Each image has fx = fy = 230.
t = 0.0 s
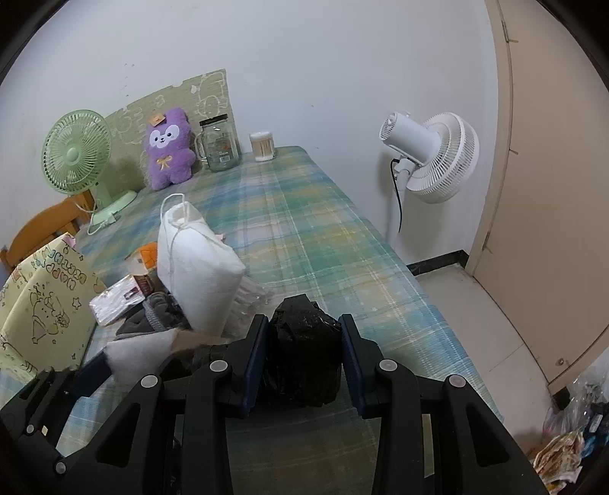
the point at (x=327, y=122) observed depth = 60.3 cm
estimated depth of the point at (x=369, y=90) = 55.2 cm
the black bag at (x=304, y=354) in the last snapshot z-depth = 9.7 cm
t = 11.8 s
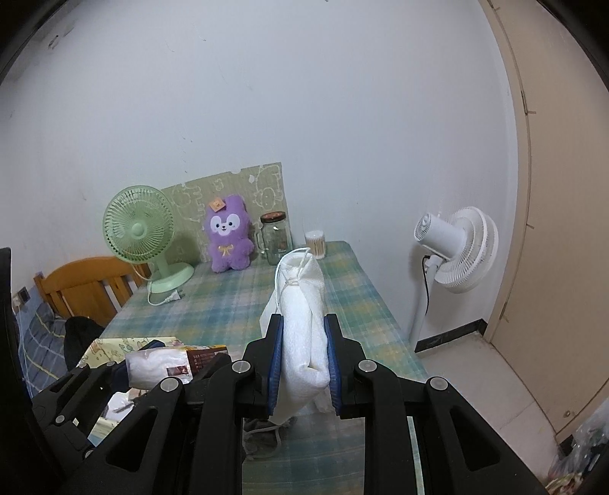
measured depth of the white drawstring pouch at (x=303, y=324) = 10.8 cm
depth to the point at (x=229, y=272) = 66.4 cm
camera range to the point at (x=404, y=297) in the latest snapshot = 91.0 cm
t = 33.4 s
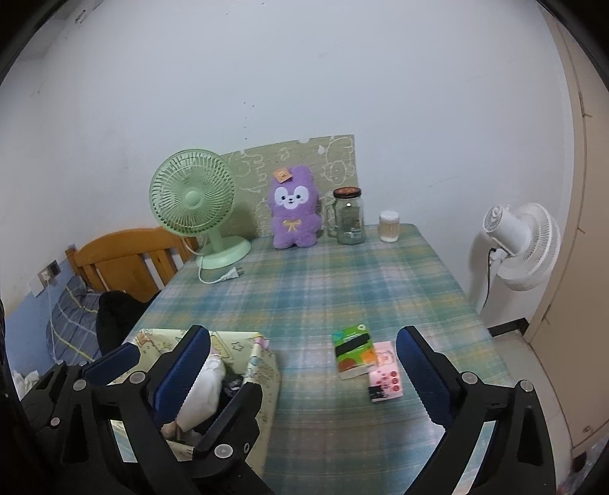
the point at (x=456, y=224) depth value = 66.2 cm
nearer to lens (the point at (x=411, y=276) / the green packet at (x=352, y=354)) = the green packet at (x=352, y=354)
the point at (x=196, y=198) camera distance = 47.4 cm
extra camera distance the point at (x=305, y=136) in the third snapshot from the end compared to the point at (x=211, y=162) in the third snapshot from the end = 10.7 cm
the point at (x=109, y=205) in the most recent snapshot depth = 70.6 cm
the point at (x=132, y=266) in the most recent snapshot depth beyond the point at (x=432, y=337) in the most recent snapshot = 50.8 cm
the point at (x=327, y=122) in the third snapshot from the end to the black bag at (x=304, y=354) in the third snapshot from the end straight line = 68.5 cm
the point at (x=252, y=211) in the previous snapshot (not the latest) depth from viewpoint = 71.4 cm
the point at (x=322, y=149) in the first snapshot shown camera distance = 65.6 cm
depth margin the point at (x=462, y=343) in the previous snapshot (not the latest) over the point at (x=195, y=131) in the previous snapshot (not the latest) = 49.3 cm
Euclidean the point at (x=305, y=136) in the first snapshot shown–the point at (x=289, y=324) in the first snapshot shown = 65.5 cm
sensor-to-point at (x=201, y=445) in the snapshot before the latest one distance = 4.2 cm
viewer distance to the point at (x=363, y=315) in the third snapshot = 38.4 cm
